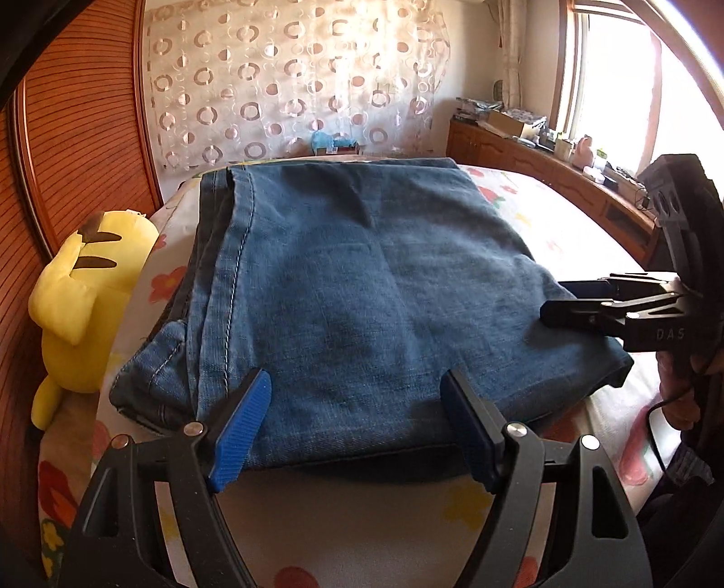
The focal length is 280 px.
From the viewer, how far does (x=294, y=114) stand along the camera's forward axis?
62.74 inches

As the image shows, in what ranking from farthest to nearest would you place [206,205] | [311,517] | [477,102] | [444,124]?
[444,124]
[477,102]
[206,205]
[311,517]

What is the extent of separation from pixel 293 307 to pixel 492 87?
2.656 m

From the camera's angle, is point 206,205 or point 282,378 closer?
point 282,378

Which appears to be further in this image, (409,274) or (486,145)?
(486,145)

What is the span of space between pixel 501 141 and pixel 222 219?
6.409ft

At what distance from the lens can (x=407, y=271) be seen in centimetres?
16.9

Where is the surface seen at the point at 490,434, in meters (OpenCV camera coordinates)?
(0.039, 0.037, 0.068)

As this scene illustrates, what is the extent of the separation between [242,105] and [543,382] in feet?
6.892

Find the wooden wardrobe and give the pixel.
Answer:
(82, 136)

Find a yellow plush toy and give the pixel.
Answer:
[85, 294]

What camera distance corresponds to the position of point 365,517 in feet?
0.311

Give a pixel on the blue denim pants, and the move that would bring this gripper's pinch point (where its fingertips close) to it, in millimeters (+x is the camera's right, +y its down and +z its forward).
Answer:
(362, 294), offset (4, -41, 18)

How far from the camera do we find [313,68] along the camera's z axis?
4.517ft

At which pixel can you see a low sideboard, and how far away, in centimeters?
[520,153], 132.9 centimeters

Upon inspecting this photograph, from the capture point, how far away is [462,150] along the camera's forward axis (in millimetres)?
1841

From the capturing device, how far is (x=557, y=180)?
3.711ft

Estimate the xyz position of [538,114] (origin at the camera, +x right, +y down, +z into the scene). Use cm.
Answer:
(136.2, -142.0, 137.8)

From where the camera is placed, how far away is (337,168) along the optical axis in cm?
21.4

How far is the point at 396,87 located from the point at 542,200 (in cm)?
184.7

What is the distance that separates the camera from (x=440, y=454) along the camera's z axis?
11.4cm
